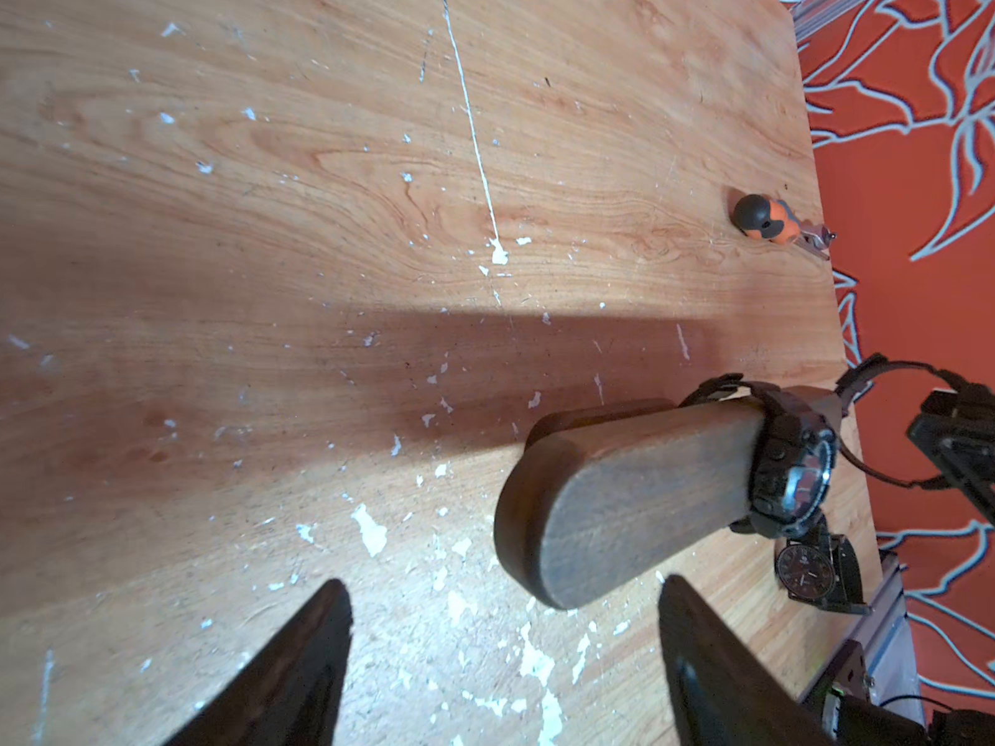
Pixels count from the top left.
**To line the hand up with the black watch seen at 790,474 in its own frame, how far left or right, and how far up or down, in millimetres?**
Right: 126 millimetres, down: 35 millimetres.

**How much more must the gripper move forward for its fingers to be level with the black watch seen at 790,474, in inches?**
Roughly 3.1 inches.

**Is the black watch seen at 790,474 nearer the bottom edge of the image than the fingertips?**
No.

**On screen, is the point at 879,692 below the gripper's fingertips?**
Yes.

